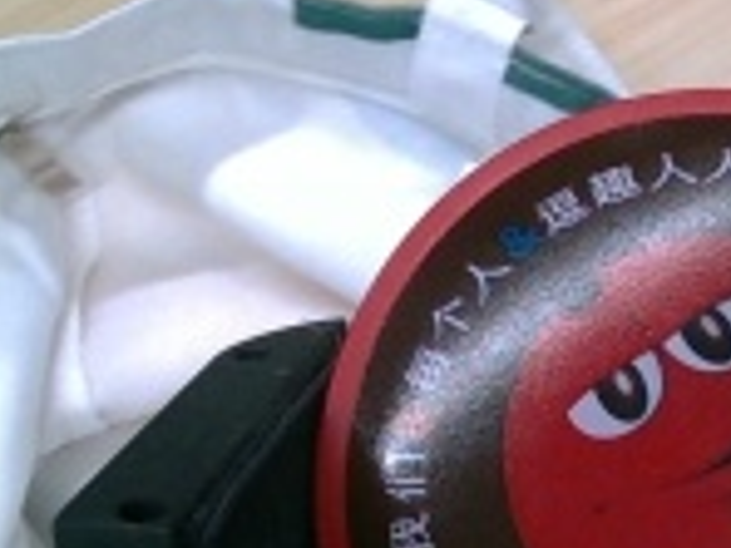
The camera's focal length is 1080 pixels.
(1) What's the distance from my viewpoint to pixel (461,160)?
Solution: 28.8 centimetres
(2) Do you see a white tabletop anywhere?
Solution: no
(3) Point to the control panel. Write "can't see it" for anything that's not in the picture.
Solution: can't see it
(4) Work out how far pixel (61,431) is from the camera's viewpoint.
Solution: 31.3 centimetres
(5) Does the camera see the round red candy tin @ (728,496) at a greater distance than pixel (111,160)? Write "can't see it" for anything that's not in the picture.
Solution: no
